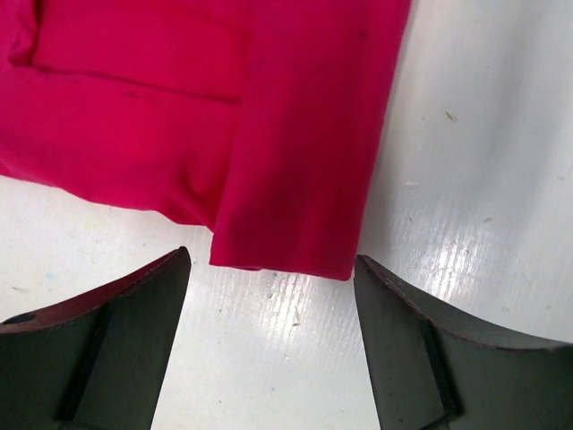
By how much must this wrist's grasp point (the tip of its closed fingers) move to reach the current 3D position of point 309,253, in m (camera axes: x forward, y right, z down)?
(0.029, 0.018, 0.001)

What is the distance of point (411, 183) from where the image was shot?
0.639ft

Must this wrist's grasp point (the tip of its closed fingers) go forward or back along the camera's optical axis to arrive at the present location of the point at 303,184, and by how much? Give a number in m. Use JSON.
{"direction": "forward", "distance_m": 0.021}

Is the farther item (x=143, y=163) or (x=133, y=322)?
(x=143, y=163)

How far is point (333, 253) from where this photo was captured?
0.183 m

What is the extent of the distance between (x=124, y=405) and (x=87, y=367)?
0.025 m

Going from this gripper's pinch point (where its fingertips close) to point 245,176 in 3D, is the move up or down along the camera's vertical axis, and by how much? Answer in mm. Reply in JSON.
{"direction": "up", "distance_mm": 37}

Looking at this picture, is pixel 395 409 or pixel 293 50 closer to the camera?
pixel 395 409

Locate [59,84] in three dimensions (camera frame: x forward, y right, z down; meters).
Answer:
(0.233, -0.152, -0.089)

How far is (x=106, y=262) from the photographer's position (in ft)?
0.821

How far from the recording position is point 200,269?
232 mm

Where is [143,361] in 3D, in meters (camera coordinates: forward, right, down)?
(0.104, -0.042, 0.043)

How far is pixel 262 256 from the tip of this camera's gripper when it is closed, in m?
0.027

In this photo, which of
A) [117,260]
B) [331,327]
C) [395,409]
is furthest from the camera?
[117,260]

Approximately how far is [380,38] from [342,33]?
0.067ft

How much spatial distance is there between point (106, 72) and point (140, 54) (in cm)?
2.7

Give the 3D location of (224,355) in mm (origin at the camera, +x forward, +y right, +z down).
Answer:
(234, -41, 93)

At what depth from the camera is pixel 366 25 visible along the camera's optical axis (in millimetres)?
157

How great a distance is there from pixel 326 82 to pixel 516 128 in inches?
4.10

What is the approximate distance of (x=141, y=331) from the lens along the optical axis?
0.334 feet

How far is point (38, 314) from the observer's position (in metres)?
0.079

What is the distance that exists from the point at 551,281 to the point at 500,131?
3.30 inches

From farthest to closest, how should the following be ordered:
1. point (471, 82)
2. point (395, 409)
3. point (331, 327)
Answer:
point (331, 327) → point (471, 82) → point (395, 409)

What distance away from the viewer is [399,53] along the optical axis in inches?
7.44

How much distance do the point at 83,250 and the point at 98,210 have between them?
0.034m

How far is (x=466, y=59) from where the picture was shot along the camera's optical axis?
18.2 centimetres

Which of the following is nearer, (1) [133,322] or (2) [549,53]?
(1) [133,322]
